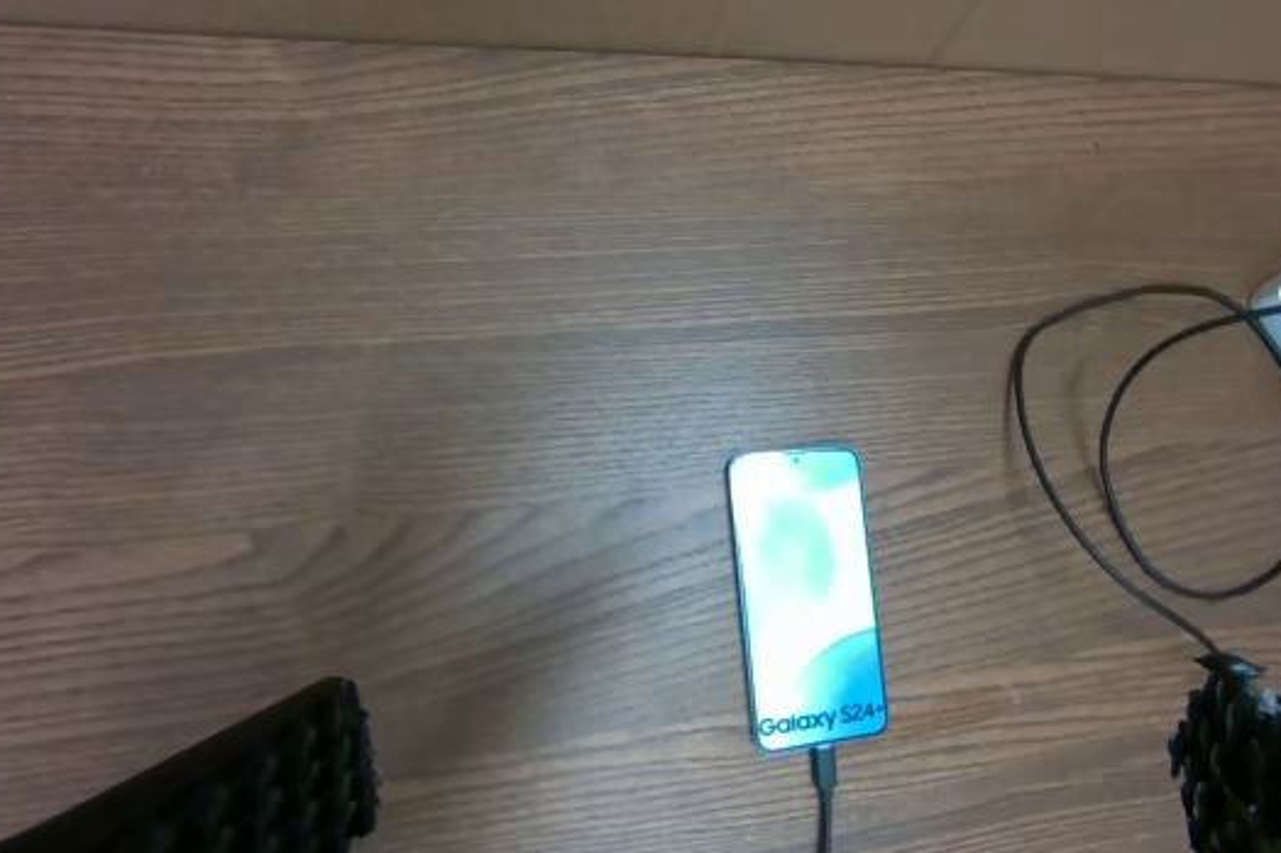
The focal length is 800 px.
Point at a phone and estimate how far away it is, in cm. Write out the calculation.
Position in the image: (795, 490)
Endpoints: (790, 451), (823, 745)
Span in pixels = √((823 - 790)² + (745 - 451)²) = 296 px
True span ≈ 15.8 cm
Depth = focal length × true span / span in pixels = 800 × 15.8 / 296 = 42.7 cm
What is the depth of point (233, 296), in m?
0.387
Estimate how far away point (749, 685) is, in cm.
42.2
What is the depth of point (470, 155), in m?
0.426
